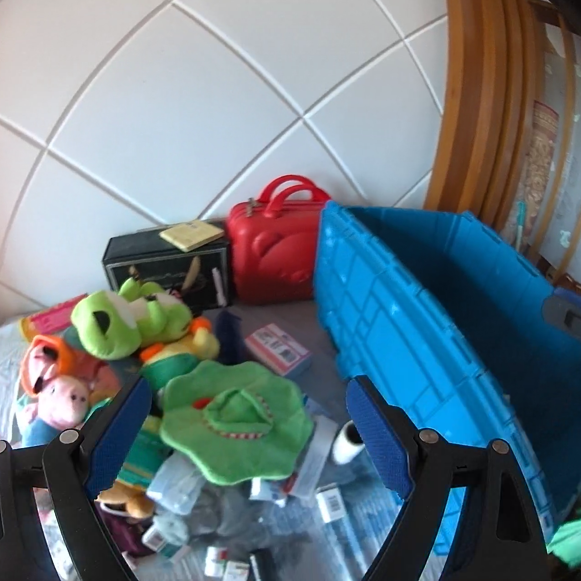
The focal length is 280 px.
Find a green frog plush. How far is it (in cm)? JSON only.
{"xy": [119, 321], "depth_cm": 38.5}
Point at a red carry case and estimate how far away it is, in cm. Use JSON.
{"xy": [273, 257], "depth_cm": 58.8}
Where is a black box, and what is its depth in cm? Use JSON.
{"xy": [165, 267], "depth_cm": 57.1}
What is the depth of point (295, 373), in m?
0.514
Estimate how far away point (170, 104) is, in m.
0.467
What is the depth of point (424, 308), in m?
0.267
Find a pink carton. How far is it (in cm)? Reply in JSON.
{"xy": [278, 348], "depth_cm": 53.7}
